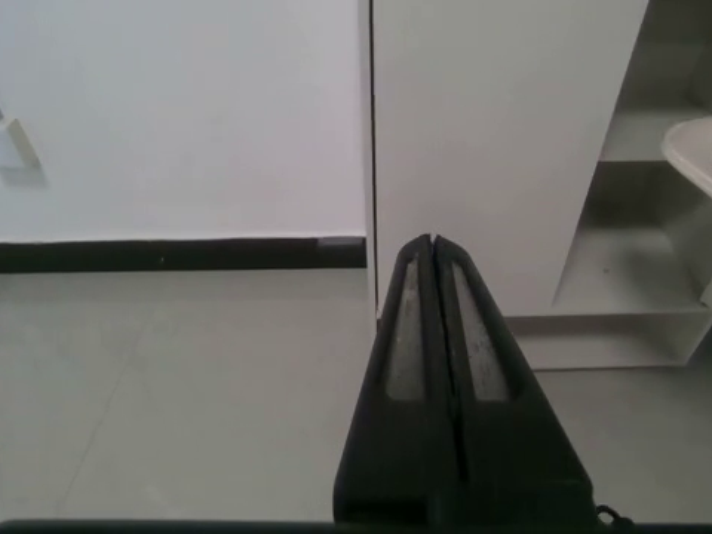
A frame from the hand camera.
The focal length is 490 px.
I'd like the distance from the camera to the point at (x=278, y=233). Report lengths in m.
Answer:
0.739 meters
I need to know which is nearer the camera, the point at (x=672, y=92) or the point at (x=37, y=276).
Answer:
the point at (x=672, y=92)
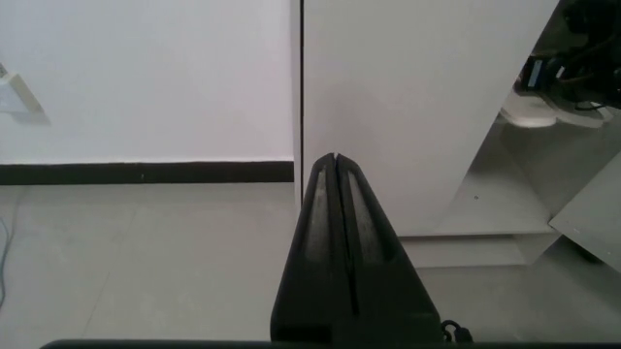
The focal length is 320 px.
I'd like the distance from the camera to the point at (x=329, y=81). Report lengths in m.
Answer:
0.278 meters
